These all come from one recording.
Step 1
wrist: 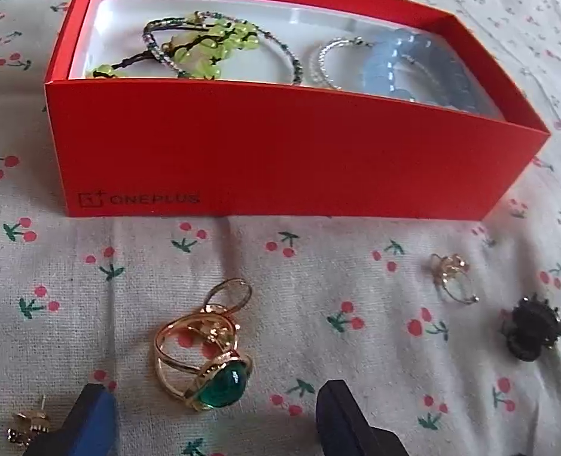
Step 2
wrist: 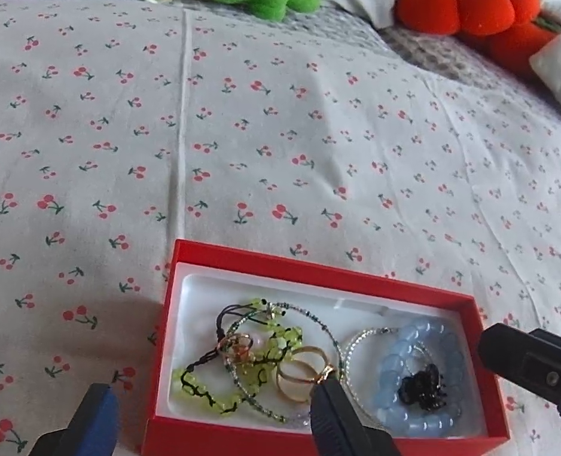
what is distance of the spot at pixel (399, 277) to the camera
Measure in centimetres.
About 30.7 cm.
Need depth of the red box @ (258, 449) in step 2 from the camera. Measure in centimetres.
About 16.7 cm.
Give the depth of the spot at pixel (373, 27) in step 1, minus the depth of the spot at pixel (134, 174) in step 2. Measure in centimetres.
-10.2 cm.
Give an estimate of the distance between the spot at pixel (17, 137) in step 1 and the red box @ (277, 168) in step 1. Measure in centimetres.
About 10.3 cm.
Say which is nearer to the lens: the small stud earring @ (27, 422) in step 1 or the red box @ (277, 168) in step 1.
The small stud earring.
